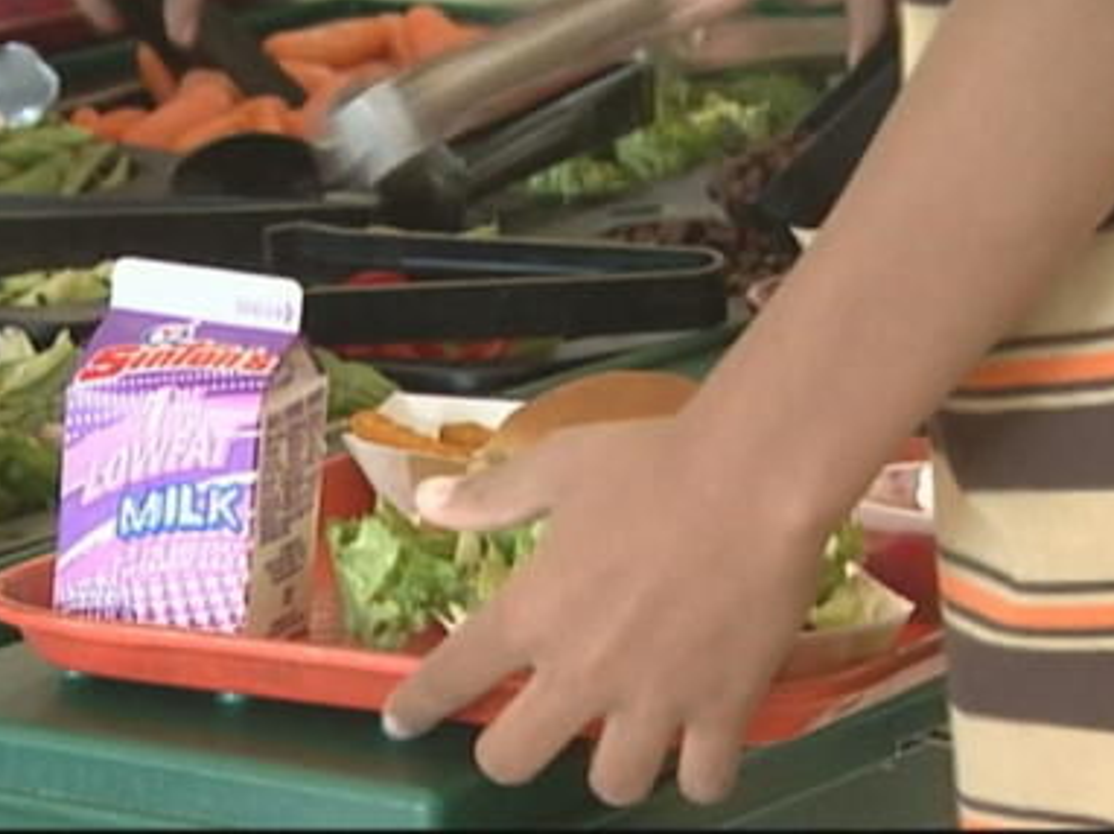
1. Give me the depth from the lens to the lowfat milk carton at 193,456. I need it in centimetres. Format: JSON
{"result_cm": 171.1}
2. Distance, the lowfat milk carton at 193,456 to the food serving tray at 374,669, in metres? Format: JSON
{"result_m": 0.085}
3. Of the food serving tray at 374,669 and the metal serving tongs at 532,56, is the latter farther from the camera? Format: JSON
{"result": true}
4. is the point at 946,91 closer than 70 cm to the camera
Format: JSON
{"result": false}
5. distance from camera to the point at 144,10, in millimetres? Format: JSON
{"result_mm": 2575}
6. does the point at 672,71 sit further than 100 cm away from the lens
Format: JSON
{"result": true}
